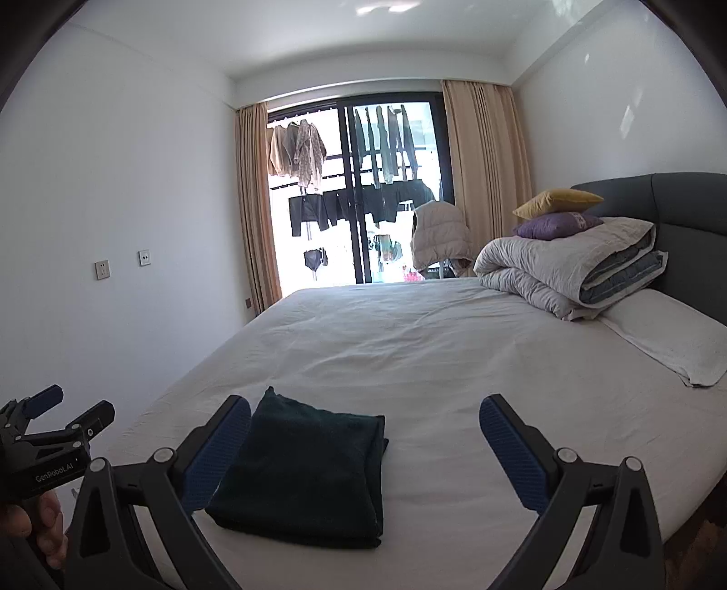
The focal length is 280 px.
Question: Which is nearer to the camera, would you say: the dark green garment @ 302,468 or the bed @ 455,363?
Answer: the dark green garment

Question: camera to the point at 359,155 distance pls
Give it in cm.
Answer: 271.4 cm

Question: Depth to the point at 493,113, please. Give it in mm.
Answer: 2013 mm

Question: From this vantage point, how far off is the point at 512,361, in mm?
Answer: 670 mm

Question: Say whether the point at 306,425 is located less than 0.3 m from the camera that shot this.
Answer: no

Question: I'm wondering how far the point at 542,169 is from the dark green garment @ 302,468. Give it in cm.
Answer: 279.2 cm

